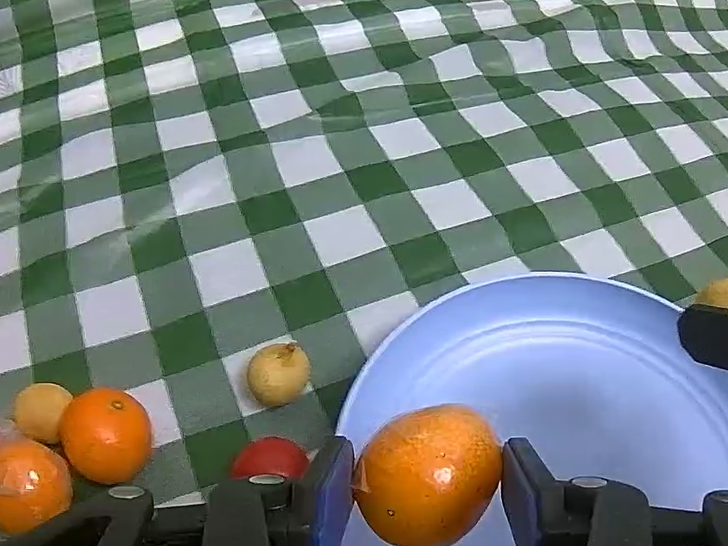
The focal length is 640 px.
Operator: A point one quarter of the way from the pale round fruit near (278, 375) toward the pale yellow fruit near (42, 412) lies on which side of the pale round fruit near (278, 375), left or right?
Robot: left
Operator: Suppose the blue plate near (580, 378) gets nudged to the left in the picture; would it end up more centred?
Robot: yes
